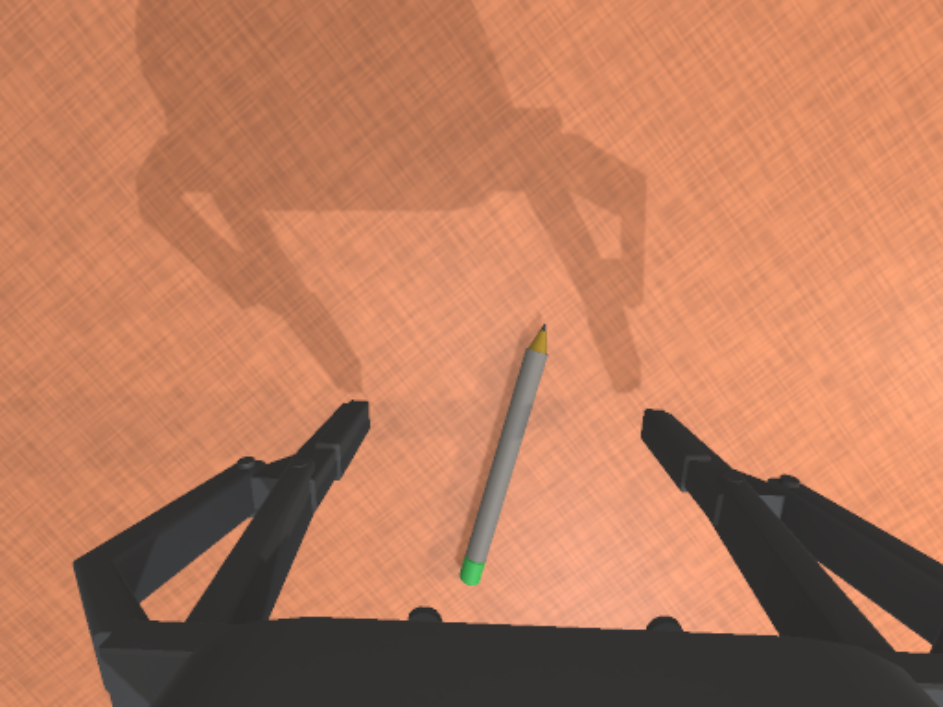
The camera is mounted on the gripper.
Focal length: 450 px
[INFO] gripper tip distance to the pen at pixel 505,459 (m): 0.020
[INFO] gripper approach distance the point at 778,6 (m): 0.043
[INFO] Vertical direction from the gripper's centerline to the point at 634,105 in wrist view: up
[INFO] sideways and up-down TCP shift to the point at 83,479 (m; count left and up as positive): (0.182, -0.033)
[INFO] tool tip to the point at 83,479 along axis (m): 0.006
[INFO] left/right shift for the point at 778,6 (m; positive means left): -0.104
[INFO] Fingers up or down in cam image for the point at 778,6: up
